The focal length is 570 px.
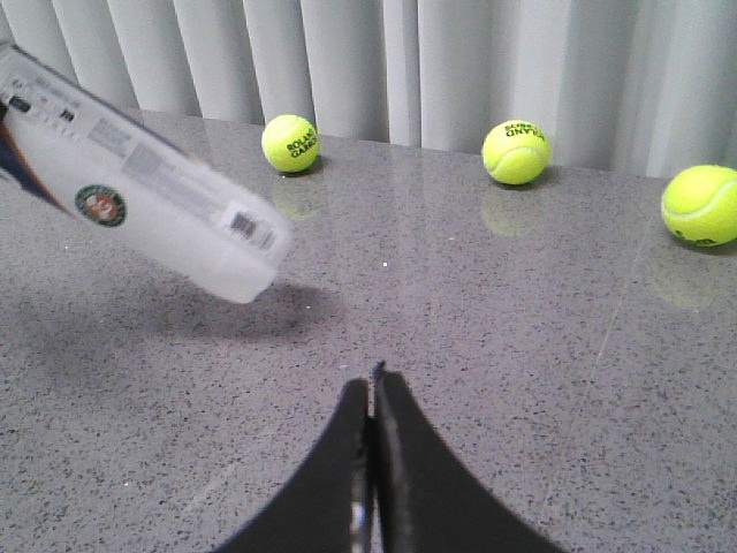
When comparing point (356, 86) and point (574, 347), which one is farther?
point (356, 86)

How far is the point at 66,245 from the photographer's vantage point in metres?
0.577

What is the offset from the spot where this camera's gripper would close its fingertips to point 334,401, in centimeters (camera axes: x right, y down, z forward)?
(-2.3, 5.8, 25.4)

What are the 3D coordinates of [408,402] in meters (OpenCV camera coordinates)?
(0.008, 0.025, 0.100)

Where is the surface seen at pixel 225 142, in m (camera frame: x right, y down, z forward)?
(-0.198, -0.172, 0.807)

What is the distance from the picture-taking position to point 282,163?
2.195 feet

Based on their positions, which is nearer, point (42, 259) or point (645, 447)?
point (645, 447)

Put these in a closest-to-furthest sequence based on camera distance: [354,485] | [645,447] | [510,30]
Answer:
[354,485], [645,447], [510,30]

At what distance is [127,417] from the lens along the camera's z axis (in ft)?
1.221

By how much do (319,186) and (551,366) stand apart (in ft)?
1.200

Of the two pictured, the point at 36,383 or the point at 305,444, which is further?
the point at 36,383

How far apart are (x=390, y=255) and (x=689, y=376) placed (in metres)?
0.252

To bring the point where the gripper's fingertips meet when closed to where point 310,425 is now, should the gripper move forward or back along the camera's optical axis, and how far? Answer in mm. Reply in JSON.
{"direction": "forward", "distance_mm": 238}

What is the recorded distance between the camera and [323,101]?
30.88 inches

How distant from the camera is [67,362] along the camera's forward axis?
42.4 cm

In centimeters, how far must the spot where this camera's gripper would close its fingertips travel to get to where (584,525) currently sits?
22.5

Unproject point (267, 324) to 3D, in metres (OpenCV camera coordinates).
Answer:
(-0.076, 0.048, 0.444)

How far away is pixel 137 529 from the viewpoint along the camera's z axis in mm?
304

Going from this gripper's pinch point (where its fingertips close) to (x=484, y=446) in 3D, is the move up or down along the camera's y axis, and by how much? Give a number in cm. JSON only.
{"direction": "down", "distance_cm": 7.5}

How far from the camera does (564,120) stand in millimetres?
634

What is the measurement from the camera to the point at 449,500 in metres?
0.071

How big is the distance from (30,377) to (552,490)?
36.0cm

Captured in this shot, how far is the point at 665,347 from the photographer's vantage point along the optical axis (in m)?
0.391

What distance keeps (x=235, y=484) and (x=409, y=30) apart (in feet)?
1.775

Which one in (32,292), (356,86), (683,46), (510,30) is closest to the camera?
(32,292)

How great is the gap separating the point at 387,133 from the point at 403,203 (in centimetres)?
21.0

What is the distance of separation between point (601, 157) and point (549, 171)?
0.066 m
